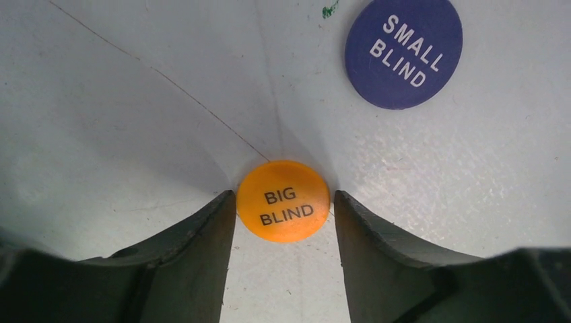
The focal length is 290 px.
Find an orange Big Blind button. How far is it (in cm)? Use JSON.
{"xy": [282, 202], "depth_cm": 14.6}
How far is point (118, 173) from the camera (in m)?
0.148
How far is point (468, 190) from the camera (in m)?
0.150
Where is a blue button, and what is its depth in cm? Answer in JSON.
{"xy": [403, 46], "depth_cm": 11.9}
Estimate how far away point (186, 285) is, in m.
0.076
